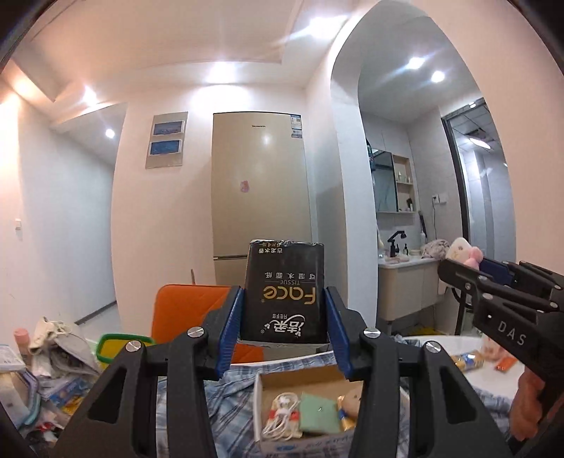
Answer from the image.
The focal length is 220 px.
Am I right that the green cloth at pixel column 317, row 412 is closer to the camera than point column 175, row 299, or not?

Yes

Given the fridge at pixel column 259, row 183 and the blue plaid cloth at pixel column 226, row 398, return the one closer to the camera.

The blue plaid cloth

Estimate the distance from the camera to the black tissue pack at pixel column 284, row 292.

11.6 cm

Depth reading at point column 190, row 226?

148.9 cm

hey which is further back, the cardboard box at pixel column 282, row 379 or point column 138, row 105

Point column 138, row 105

What's the distance to point column 346, row 222 from the camera position?

128.7 cm

